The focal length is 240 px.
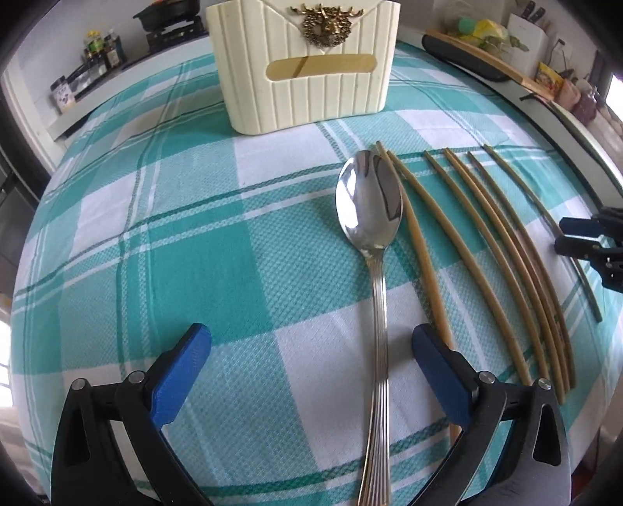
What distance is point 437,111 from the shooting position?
0.223 metres

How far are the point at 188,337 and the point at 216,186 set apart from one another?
0.362ft

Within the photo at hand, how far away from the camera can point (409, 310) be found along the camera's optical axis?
0.379 feet

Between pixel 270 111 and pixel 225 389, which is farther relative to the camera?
pixel 270 111

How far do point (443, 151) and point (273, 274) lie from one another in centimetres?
18.5

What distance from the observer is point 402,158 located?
0.173 meters

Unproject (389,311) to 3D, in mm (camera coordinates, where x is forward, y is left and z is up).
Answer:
(116, -41, -27)

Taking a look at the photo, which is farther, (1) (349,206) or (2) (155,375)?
(1) (349,206)

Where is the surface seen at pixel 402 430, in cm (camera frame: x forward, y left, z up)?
(8.7, -4.5, -8.2)

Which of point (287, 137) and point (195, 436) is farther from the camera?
point (287, 137)

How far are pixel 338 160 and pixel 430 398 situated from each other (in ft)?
0.547

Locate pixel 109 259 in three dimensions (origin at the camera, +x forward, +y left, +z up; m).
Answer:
(0.133, 0.147, -0.001)

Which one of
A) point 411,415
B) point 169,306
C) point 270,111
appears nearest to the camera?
point 411,415

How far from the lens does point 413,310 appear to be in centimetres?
11.5

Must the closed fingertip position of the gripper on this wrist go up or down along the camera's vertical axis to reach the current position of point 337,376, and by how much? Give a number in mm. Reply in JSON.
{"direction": "down", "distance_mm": 21}

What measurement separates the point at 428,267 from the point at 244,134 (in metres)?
0.184

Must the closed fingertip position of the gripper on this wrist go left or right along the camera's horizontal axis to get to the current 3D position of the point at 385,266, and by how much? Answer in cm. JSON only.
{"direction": "right", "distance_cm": 4.2}

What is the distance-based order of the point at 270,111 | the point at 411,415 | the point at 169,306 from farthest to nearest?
the point at 270,111 > the point at 169,306 > the point at 411,415

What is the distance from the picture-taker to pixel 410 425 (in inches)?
3.43

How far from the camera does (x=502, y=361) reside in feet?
0.316

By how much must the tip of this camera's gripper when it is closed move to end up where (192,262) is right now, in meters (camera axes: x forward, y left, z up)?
(0.001, 0.069, 0.032)

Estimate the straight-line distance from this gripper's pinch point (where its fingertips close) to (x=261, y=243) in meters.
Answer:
0.051

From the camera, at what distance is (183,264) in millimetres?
131

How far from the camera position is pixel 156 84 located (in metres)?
0.325

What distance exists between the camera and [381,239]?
0.431 feet

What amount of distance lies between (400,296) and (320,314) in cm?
4.3

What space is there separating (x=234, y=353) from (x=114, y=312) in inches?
3.56
